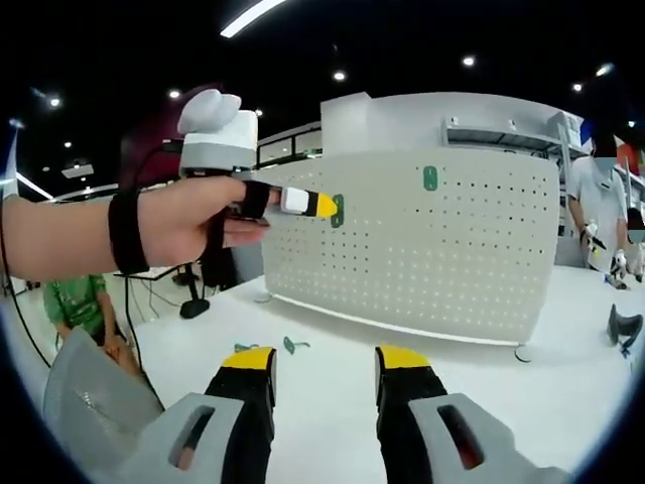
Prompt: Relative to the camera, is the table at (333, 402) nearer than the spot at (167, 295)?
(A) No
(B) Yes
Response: (B) Yes

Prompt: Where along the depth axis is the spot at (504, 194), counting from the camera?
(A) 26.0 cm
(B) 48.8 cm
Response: (A) 26.0 cm

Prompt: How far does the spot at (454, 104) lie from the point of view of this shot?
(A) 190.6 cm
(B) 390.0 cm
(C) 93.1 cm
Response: (A) 190.6 cm

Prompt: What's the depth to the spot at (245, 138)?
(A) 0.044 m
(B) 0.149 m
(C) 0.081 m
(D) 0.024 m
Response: (B) 0.149 m

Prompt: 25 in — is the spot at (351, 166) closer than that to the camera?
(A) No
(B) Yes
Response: (B) Yes

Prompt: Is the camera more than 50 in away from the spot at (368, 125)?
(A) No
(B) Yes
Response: (B) Yes

